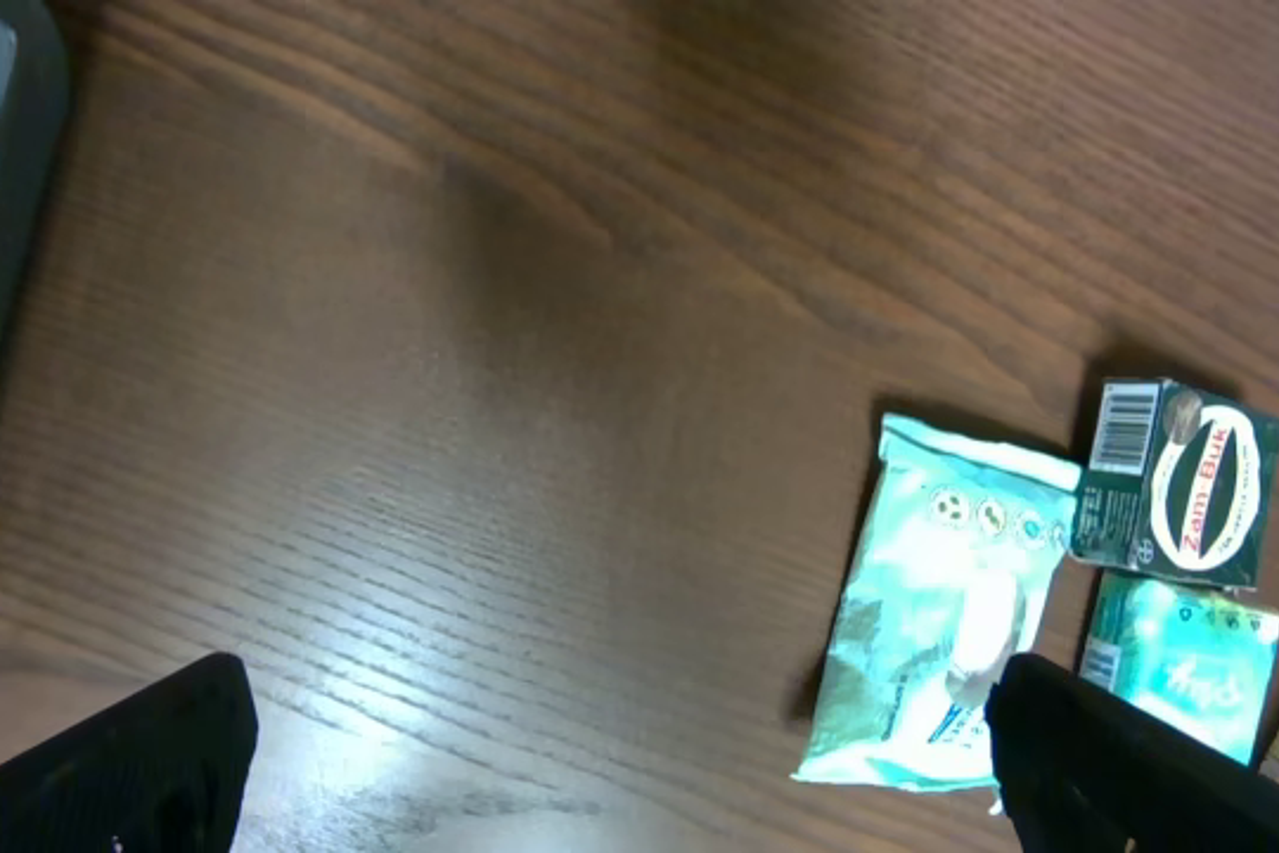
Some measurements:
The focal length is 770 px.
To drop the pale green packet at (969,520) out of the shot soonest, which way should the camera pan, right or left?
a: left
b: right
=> a
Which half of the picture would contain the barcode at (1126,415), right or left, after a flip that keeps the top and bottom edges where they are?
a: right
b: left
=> b
